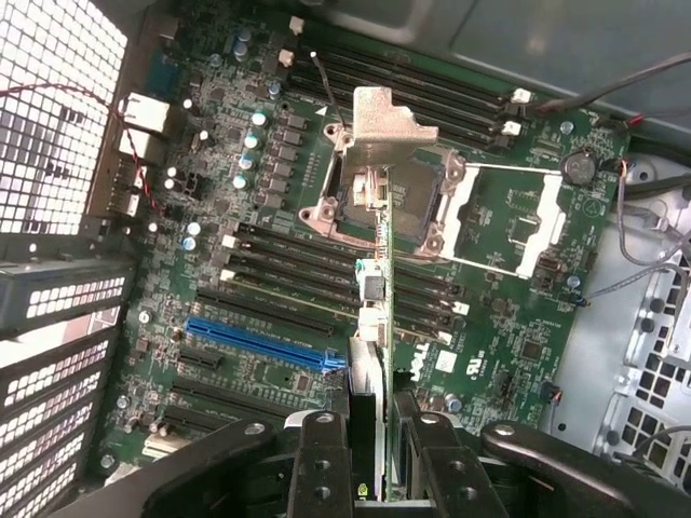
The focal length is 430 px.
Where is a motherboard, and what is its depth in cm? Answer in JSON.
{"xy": [241, 321], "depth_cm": 27.6}
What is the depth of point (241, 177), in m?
0.265
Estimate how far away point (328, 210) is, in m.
0.269
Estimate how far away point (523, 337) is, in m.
0.282
